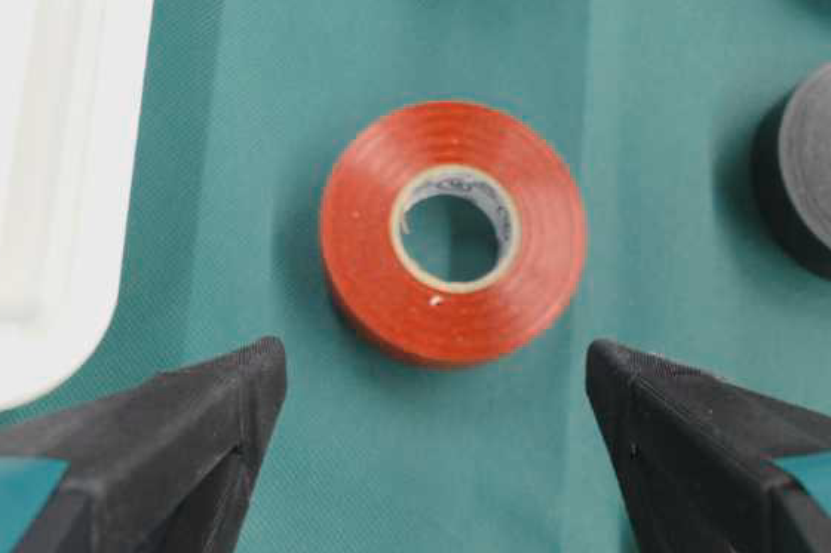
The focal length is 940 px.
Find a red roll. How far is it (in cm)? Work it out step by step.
Position in the image: (531, 240)
Edges: (319, 233), (583, 233)
Apparent size = 583 − 319 = 264 px
Actual size ≈ 7.4 cm
Depth = focal length × actual size ÷ apparent size = 940 × 7.4 ÷ 264 = 26.3 cm
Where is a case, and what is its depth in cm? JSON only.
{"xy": [42, 196], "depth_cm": 26.1}
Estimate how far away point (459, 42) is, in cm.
29.1
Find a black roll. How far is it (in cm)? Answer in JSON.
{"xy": [806, 181], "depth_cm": 28.0}
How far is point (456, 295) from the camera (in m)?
0.26
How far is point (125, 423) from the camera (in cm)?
11.5
